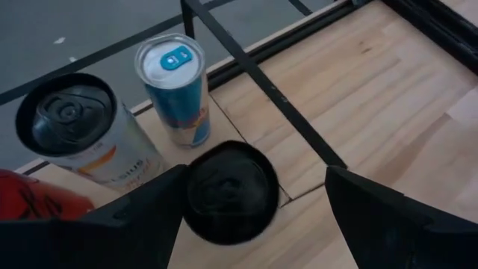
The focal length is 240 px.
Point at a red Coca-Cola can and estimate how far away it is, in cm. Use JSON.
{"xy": [33, 200], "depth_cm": 17.0}
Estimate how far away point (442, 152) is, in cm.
37.1
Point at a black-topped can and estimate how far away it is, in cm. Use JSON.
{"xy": [78, 128], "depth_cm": 13.7}
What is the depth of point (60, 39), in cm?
144.0
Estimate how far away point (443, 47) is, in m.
0.457
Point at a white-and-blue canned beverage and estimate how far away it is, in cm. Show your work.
Location: (169, 60)
Edges: (149, 93), (207, 88)
Apparent size = sqrt((207 - 149)**2 + (93 - 88)**2) = 58 px
True size ~ 4.6 cm
Depth = focal length * true size / apparent size = 240 * 4.6 / 58 = 19.0 cm
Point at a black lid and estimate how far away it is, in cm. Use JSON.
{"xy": [65, 114], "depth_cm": 13.8}
